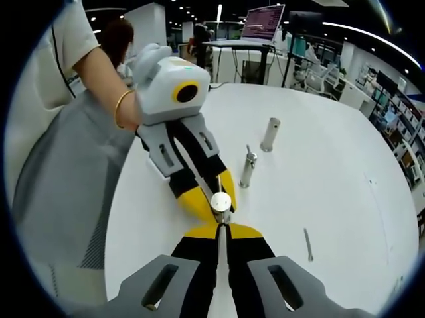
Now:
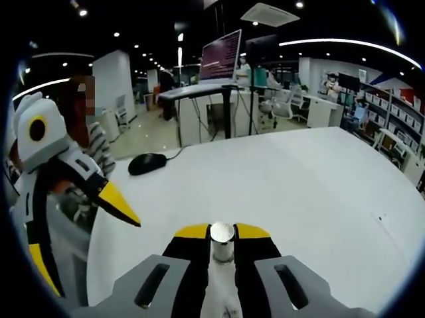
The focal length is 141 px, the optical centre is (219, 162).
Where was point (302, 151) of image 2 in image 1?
[319, 110]
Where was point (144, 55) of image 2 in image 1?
[181, 8]
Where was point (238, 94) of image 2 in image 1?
[274, 57]
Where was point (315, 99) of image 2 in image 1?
[350, 85]
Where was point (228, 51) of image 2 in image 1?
[271, 19]
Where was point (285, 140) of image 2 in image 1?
[308, 99]
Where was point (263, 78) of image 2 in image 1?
[303, 49]
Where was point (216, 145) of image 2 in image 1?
[252, 87]
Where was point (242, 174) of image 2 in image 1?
[268, 107]
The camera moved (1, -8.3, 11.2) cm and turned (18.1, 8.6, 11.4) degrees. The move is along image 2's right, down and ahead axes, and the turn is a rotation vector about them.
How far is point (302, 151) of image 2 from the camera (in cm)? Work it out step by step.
Match in image 1: (319, 110)
Lens distortion: too large to triangulate
Depth by eye ≈ 39.5 cm
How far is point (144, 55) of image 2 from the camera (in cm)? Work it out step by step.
Match in image 1: (181, 8)
Lens distortion: too large to triangulate
Depth by eye ≈ 351.3 cm
